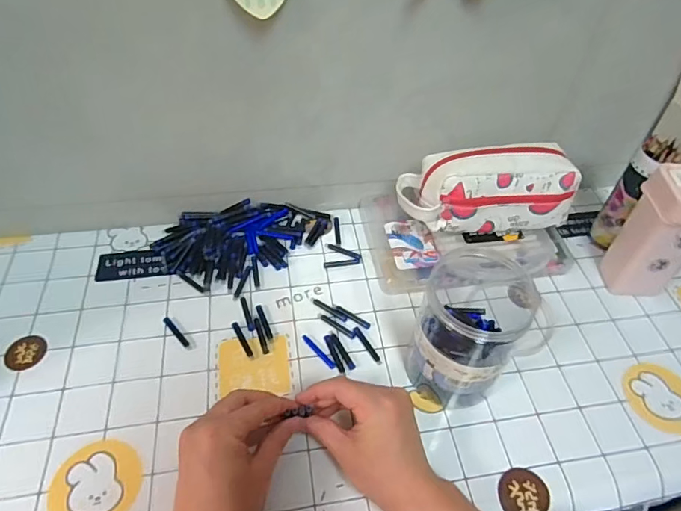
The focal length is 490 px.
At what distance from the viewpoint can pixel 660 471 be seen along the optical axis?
0.502 m

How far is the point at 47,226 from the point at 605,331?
725 mm

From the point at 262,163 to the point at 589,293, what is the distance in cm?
46.7

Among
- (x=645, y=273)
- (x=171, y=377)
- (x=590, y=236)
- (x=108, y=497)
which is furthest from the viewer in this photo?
(x=590, y=236)

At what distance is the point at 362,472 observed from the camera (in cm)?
43.5

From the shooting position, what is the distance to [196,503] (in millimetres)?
382

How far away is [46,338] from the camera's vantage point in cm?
55.5

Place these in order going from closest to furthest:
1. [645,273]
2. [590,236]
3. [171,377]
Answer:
1. [171,377]
2. [645,273]
3. [590,236]

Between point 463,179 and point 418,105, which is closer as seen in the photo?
point 463,179

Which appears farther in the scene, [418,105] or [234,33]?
[418,105]

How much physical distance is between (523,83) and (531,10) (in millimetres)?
102

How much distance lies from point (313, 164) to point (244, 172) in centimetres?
9.5

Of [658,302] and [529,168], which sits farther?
[658,302]

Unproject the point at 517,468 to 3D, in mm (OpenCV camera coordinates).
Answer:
(175, 207, 491)

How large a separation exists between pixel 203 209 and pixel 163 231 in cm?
6.0

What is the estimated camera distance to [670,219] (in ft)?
1.676

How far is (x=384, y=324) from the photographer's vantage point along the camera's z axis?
0.585 m

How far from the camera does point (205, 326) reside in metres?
0.572

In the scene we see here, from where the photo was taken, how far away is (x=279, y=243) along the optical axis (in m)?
0.650

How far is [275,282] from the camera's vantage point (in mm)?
618

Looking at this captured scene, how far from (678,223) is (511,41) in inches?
10.80

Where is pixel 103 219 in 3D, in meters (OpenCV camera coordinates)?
(-0.318, -0.051, 0.661)

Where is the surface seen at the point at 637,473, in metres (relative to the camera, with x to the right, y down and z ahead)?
(0.299, 0.218, 0.500)
